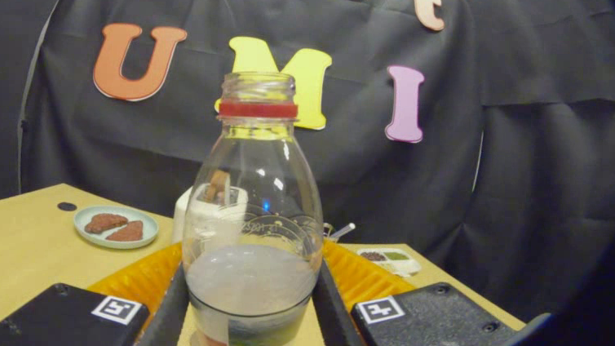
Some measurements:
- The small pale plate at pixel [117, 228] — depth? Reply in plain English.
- The range from the camera to the small pale plate at pixel [117, 228] is 47 centimeters.
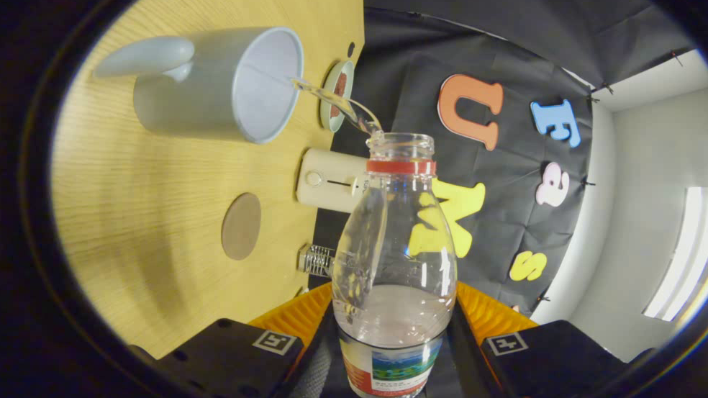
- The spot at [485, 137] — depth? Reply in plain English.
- The range from the camera to the spot at [485, 137] is 78 centimeters.
